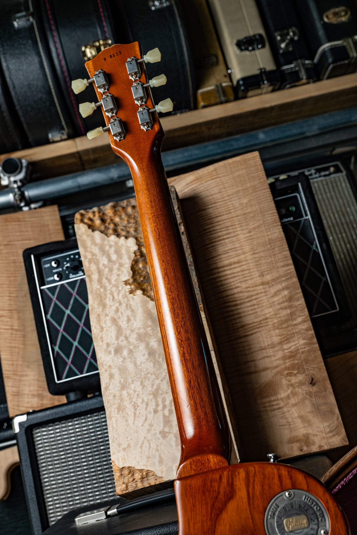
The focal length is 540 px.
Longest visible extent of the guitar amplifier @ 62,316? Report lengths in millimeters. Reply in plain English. A ruler laid along the guitar amplifier @ 62,316 would read about 289 millimetres.
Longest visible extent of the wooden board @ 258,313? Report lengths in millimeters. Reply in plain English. A ruler laid along the wooden board @ 258,313 would read about 509 millimetres.
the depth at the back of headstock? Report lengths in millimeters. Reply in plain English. The distance between the camera and the back of headstock comes out to 812 millimetres.
